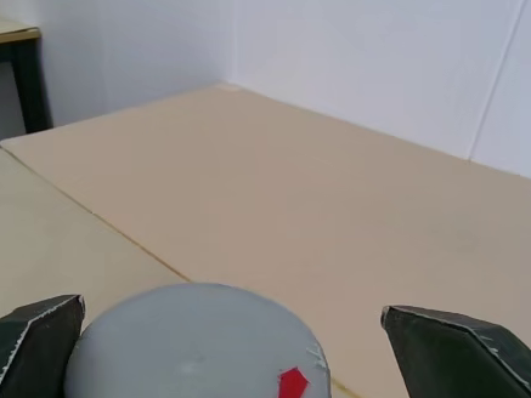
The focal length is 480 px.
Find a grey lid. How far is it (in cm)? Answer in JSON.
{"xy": [182, 362], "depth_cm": 8.1}
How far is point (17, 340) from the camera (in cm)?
6.9
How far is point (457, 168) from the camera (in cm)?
56.8
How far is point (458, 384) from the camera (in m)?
0.07
